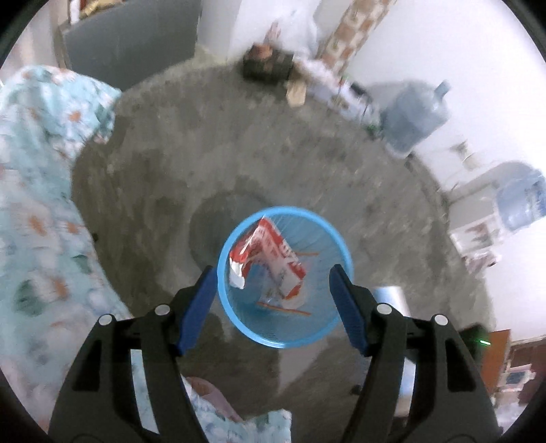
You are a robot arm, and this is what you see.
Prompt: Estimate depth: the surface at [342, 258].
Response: 39.4 cm

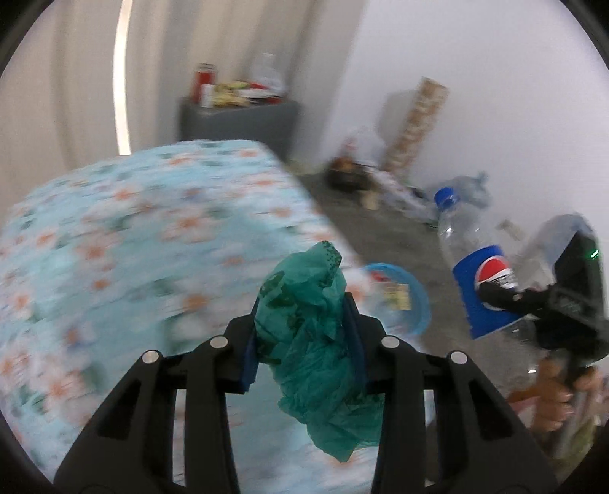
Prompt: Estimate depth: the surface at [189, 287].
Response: 20.3 cm

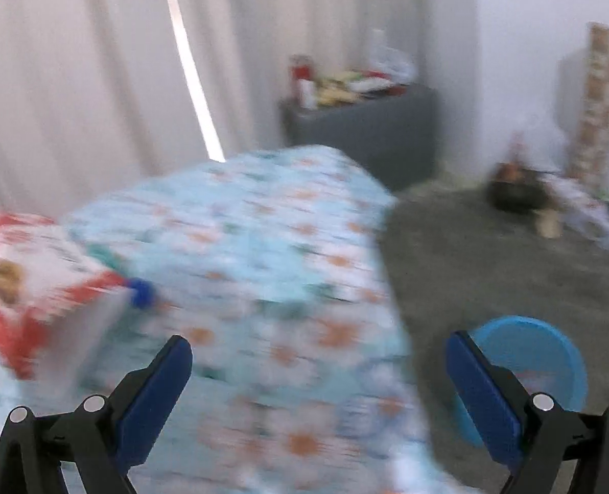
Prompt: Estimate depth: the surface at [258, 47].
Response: 98.9 cm

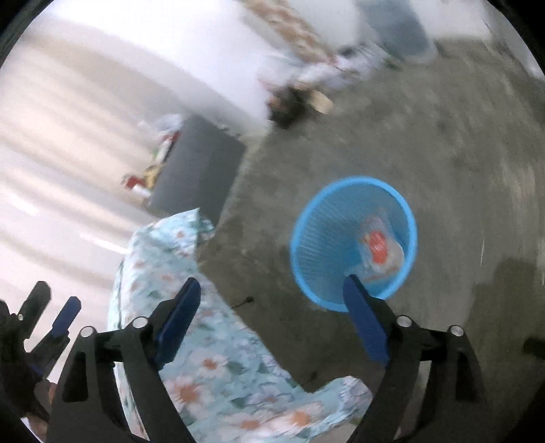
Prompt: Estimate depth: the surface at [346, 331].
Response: 48.4 cm

